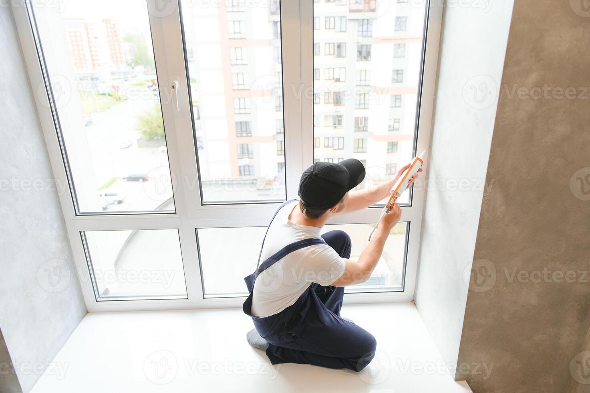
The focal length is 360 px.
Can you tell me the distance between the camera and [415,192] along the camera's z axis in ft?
5.73

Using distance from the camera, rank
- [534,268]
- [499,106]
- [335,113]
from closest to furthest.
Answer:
[499,106], [534,268], [335,113]

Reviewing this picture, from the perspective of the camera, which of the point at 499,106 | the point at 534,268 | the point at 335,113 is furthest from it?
the point at 335,113

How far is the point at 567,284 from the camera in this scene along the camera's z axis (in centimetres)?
139

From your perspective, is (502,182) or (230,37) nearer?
(502,182)

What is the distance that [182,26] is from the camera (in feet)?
4.95

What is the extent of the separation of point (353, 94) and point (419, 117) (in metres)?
0.32

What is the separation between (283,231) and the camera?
4.73ft

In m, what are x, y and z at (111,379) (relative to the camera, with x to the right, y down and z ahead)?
(-0.79, 0.79, 1.56)

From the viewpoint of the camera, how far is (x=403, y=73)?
1.61 metres

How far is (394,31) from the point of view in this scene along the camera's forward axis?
155 centimetres

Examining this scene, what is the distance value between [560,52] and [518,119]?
0.74ft

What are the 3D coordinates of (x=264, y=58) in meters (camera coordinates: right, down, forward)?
(-0.13, -0.60, 1.57)

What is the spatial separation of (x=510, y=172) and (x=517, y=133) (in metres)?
0.13

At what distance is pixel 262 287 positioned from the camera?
145 cm

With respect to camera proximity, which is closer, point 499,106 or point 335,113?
point 499,106

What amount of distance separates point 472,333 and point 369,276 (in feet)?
1.55

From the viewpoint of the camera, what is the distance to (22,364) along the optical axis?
1.47m

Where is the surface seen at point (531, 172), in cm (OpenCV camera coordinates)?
(80, -8, 123)

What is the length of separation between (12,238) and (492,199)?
1.82m

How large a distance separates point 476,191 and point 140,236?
1551 mm

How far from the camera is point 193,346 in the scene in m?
1.72
